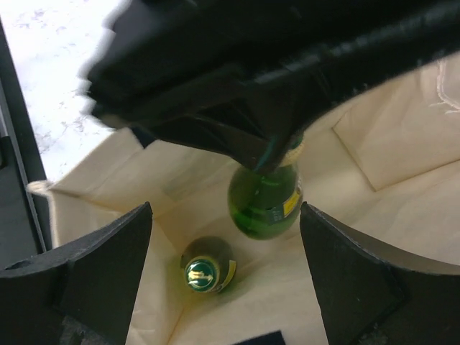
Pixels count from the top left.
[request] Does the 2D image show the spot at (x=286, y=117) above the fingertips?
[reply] Yes.
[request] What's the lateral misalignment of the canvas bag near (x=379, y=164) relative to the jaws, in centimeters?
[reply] Taken left-right from the claw, the canvas bag near (x=379, y=164) is located 19.9 cm right.
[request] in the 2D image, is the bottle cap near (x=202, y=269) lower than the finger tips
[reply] Yes.
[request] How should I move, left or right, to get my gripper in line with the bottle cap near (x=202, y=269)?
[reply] Relative to the end effector, the bottle cap near (x=202, y=269) falls on the left.
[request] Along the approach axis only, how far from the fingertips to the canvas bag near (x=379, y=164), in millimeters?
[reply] Ignoring sideways offset, the canvas bag near (x=379, y=164) is ahead of the fingertips along the approach axis by 162 mm.
